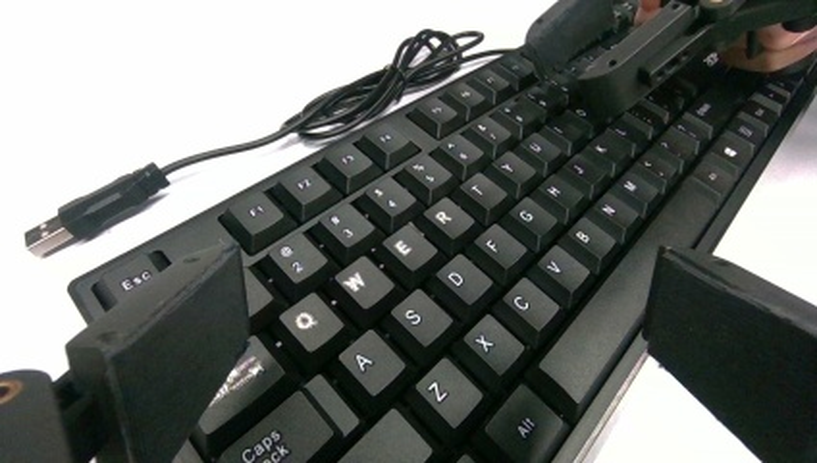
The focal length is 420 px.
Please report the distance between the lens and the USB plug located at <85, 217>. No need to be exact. 14cm
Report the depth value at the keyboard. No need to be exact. 14cm
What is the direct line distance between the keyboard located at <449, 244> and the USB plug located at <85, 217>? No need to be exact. 12cm
